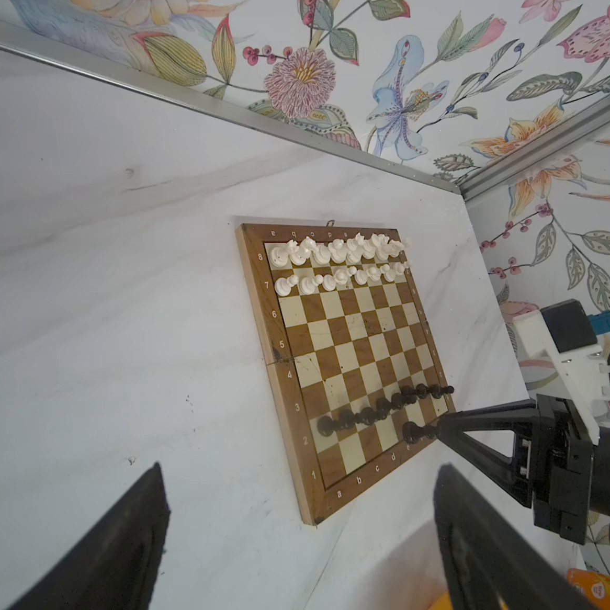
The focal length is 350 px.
<question>So how far away from us is the board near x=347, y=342 in this picture?</question>
<answer>35.2 cm</answer>
<question>Find the left/right offset of the board relative to the tips of the gripper.</question>
<answer>Right: 4.8 cm</answer>
